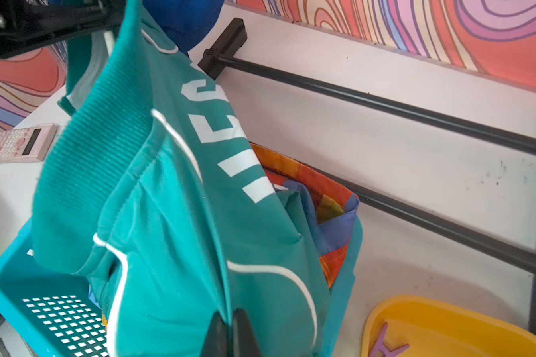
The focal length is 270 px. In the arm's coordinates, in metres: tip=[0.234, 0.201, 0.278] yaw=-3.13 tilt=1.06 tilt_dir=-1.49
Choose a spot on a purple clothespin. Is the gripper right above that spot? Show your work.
Purple clothespin: at (385, 351)
Going straight down, the gripper lands at: (259, 354)
Gap right in the image ≈ 0.138 m
Gap up in the image ≈ 0.002 m
Image right, in the arm's axes = (cos(yaw), sin(yaw)) = (cos(-3.13), sin(-3.13)) = (-1.000, -0.012)
Image up, in the arm's axes = (-sin(yaw), cos(yaw)) = (0.012, -1.000)
Move = gap right * image right + gap up * image up = 0.138 * (-1.000, -0.012) + 0.002 * (0.012, -1.000) = (-0.138, -0.004) m
Target = tip + move = (0.234, 0.201) + (-0.138, -0.004) = (0.096, 0.197) m
Distance to move = sqrt((-0.138)^2 + (-0.004)^2) = 0.138 m
Lined up (within 0.02 m)? 0.138 >= 0.02, so no
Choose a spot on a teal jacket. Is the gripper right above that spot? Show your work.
Teal jacket: at (174, 200)
Going straight down, the gripper lands at: (259, 354)
Gap right in the image ≈ -0.023 m
Gap up in the image ≈ 0.044 m
Image right, in the arm's axes = (cos(yaw), sin(yaw)) = (cos(-3.13), sin(-3.13)) = (-1.000, -0.012)
Image up, in the arm's axes = (-sin(yaw), cos(yaw)) = (0.012, -1.000)
Move = gap right * image right + gap up * image up = -0.023 * (-1.000, -0.012) + 0.044 * (0.012, -1.000) = (0.024, -0.044) m
Target = tip + move = (0.234, 0.201) + (0.024, -0.044) = (0.258, 0.157) m
Distance to move = sqrt(0.024^2 + (-0.044)^2) = 0.050 m
Lined up (within 0.02 m)? 0.050 >= 0.02, so no
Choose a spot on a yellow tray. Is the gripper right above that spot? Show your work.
Yellow tray: at (459, 319)
Going straight down, the gripper lands at: (259, 354)
Gap right in the image ≈ 0.199 m
Gap up in the image ≈ 0.026 m
Image right, in the arm's axes = (cos(yaw), sin(yaw)) = (cos(-3.13), sin(-3.13)) = (-1.000, -0.012)
Image up, in the arm's axes = (-sin(yaw), cos(yaw)) = (0.012, -1.000)
Move = gap right * image right + gap up * image up = 0.199 * (-1.000, -0.012) + 0.026 * (0.012, -1.000) = (-0.199, -0.028) m
Target = tip + move = (0.234, 0.201) + (-0.199, -0.028) = (0.035, 0.173) m
Distance to move = sqrt((-0.199)^2 + (-0.028)^2) = 0.201 m
Lined up (within 0.02 m)? 0.201 >= 0.02, so no
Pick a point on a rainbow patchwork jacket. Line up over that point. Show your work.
Rainbow patchwork jacket: at (322, 200)
Going straight down, the gripper lands at: (259, 354)
Gap right in the image ≈ 0.075 m
Gap up in the image ≈ 0.120 m
Image right, in the arm's axes = (cos(yaw), sin(yaw)) = (cos(-3.13), sin(-3.13)) = (-1.000, -0.012)
Image up, in the arm's axes = (-sin(yaw), cos(yaw)) = (0.012, -1.000)
Move = gap right * image right + gap up * image up = 0.075 * (-1.000, -0.012) + 0.120 * (0.012, -1.000) = (-0.074, -0.121) m
Target = tip + move = (0.234, 0.201) + (-0.074, -0.121) = (0.160, 0.080) m
Distance to move = sqrt((-0.074)^2 + (-0.121)^2) = 0.142 m
Lined up already (within 0.02 m)? 0.142 >= 0.02, so no
